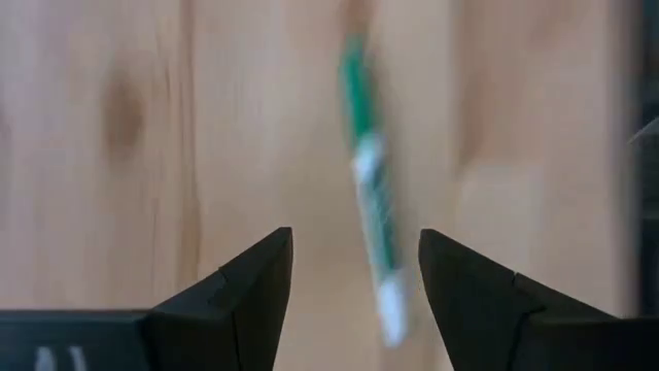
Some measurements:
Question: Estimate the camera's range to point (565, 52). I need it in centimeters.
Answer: 17.4

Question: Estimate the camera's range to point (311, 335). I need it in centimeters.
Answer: 15.5

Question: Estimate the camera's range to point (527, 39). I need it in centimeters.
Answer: 17.1

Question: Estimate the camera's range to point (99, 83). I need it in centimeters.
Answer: 14.6

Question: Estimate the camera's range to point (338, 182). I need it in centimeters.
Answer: 15.8

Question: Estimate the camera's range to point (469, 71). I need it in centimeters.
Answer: 16.7

